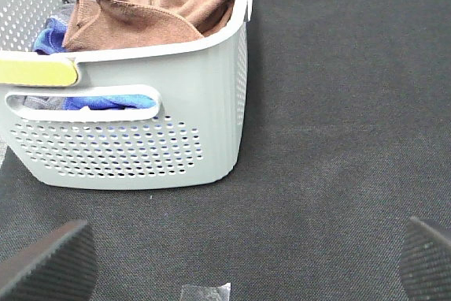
Laterally, the brown towel at (x=152, y=9) lies away from the gripper tips by 102 mm left.
According to the wrist camera, the brown towel at (x=152, y=9) sits relative to the claw's center line at 60 mm up.
From the end effector fingertips to the grey perforated basket at (x=141, y=139) it is 249 mm.
